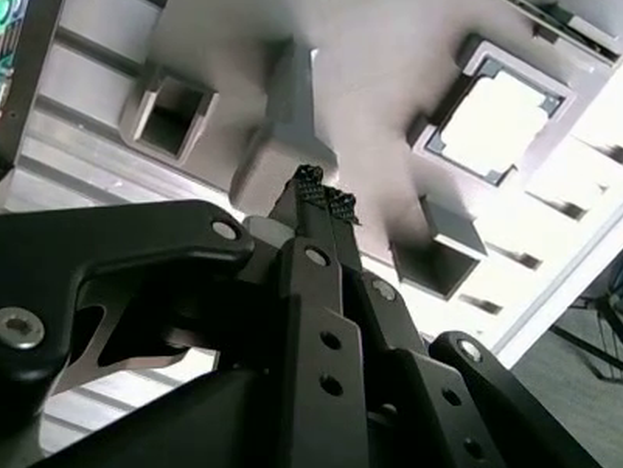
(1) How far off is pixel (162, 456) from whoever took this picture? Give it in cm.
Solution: 6.7 cm
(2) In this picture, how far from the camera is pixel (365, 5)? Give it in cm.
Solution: 30.6 cm
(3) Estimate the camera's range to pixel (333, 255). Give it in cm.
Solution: 12.5 cm
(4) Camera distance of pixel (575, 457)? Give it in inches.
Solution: 3.9 in
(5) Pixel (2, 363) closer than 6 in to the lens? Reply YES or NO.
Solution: YES
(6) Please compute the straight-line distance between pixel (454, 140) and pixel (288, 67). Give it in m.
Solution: 0.099 m
